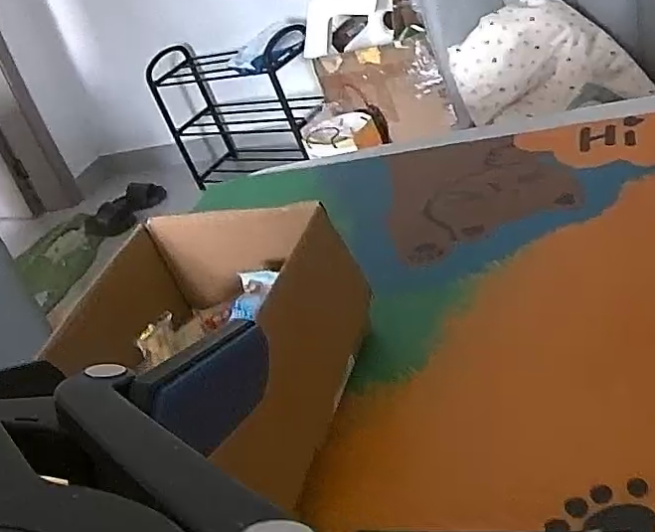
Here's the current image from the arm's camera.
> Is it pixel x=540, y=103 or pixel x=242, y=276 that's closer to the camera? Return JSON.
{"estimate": "pixel x=242, y=276"}
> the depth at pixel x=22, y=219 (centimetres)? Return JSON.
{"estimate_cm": 320.7}
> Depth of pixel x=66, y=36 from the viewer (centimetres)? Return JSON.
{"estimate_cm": 283.4}
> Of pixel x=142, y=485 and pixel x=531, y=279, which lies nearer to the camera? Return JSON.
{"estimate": "pixel x=142, y=485"}
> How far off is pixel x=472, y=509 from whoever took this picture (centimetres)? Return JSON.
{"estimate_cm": 35.9}
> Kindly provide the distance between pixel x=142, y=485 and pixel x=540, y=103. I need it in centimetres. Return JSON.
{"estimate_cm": 107.5}
